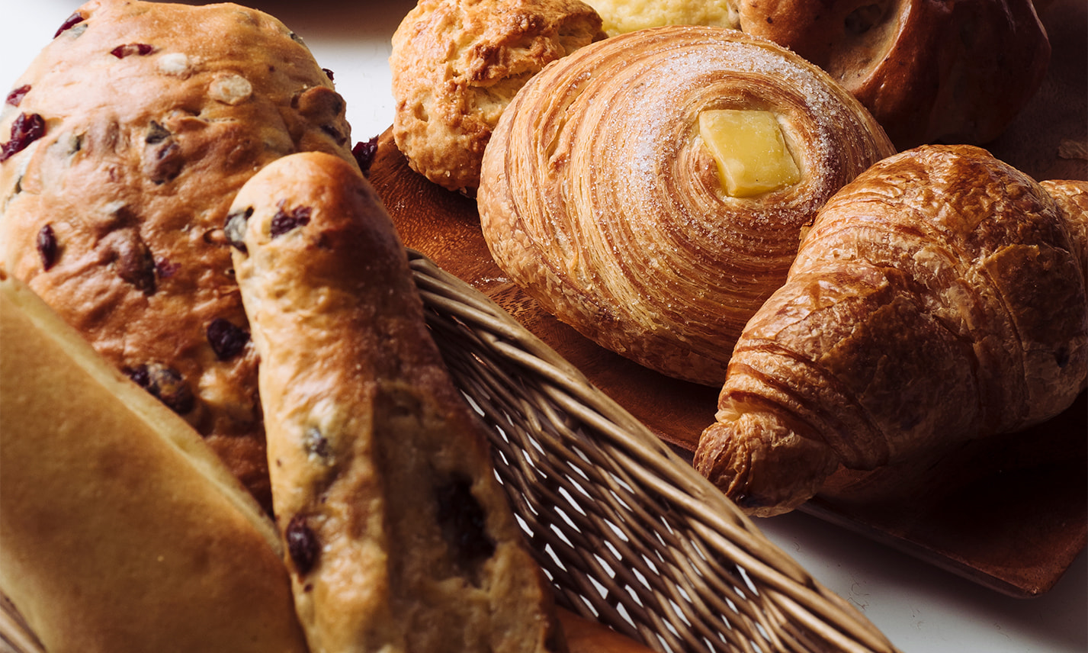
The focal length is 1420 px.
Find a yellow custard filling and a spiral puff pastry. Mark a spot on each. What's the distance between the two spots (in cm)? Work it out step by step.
Yellow custard filling: at (748, 150), depth ≈ 36.9 cm
Spiral puff pastry: at (660, 189), depth ≈ 36.6 cm
Gap across the image ≈ 2.5 cm
Depth gap = 36.9 - 36.6 = 0.3 cm
Distance = √(gap across the image² + depth gap²) = √(2.5² + 0.3²) = 2.5 cm
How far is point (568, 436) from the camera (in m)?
0.30
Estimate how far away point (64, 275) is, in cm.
30.4
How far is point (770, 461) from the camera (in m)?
0.32
